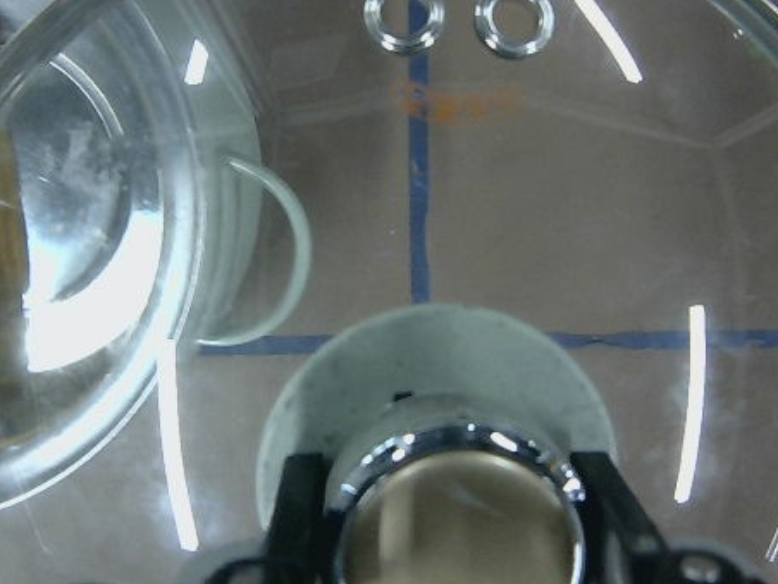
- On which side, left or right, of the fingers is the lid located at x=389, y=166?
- left
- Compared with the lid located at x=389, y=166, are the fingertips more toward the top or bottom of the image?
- bottom
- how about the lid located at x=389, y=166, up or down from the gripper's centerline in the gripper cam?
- up
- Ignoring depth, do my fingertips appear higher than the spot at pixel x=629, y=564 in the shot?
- yes
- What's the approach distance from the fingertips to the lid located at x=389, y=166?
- 26 centimetres
